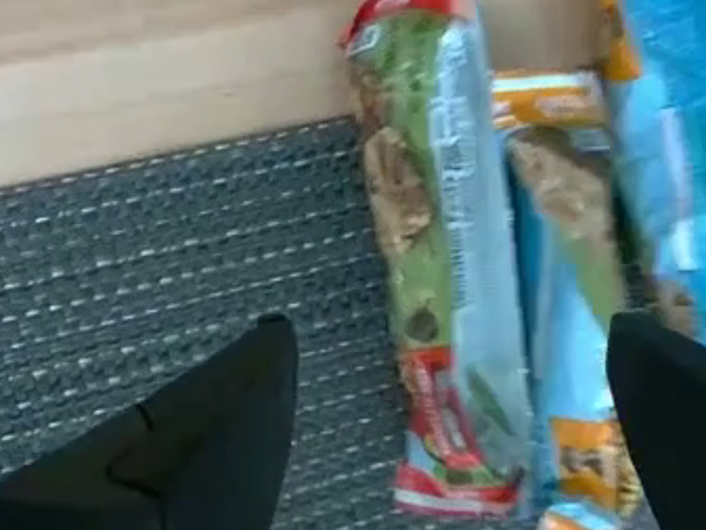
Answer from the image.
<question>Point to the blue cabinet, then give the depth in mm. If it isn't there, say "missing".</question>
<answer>missing</answer>
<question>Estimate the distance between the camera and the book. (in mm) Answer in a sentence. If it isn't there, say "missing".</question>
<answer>missing</answer>
<question>How far does the camera sit from the green-and-red bar in mm? Answer in a sentence. If it isn't there, say "missing".</question>
<answer>The camera sees the green-and-red bar at a depth of 155 mm.</answer>
<question>Tell me how far into the scene the spot at (319, 74) sits, measured from the camera. (in mm) Answer in a sentence.</question>
<answer>The z-distance from the camera to the spot at (319, 74) is 174 mm.</answer>
